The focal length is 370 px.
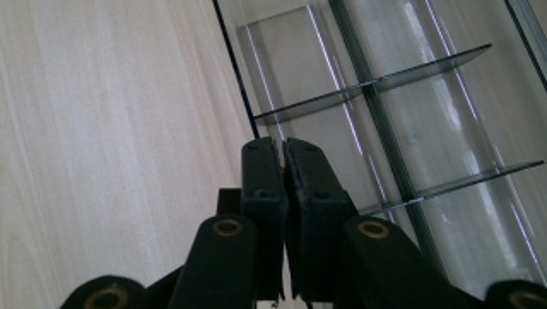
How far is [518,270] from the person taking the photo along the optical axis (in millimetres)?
195

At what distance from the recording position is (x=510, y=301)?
0.057 metres

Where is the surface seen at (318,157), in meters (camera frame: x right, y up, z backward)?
(0.011, -0.001, -0.095)

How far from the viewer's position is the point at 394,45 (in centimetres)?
20.6

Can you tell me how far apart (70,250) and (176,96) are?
10.2 cm

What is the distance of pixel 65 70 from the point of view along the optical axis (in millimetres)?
205

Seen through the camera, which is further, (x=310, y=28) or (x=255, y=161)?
(x=310, y=28)

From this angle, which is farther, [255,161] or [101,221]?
[101,221]

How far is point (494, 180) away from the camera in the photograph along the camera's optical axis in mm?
200

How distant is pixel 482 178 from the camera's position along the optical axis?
19.9cm

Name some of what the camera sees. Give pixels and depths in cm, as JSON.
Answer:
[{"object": "organizer tray", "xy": [428, 106], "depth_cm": 20.3}]

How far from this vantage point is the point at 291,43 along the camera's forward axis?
0.675 ft

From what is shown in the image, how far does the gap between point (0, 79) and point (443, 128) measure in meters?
0.252

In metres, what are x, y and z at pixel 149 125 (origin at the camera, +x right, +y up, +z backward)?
(-0.069, 0.016, -0.202)

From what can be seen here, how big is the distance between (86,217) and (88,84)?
76 mm

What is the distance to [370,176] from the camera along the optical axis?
0.655ft

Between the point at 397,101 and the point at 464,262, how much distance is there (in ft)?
0.286
